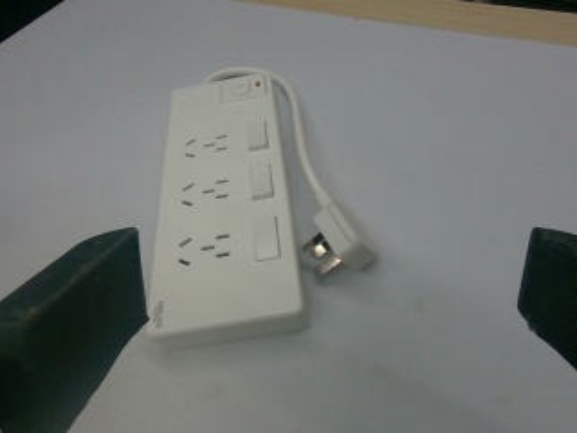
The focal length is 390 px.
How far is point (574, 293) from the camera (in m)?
0.075
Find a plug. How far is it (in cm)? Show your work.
Position in the image: (339, 246)
Edges: (314, 218), (349, 266)
Apparent size = √((349 − 314)² + (266 − 218)²) = 59 px
Real size ≈ 3.4 cm
Distance = focal length × real size / apparent size = 390 × 3.4 / 59 = 22.5 cm
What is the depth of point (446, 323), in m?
0.213
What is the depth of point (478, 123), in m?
0.295
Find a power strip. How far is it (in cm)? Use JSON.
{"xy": [226, 284], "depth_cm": 21.8}
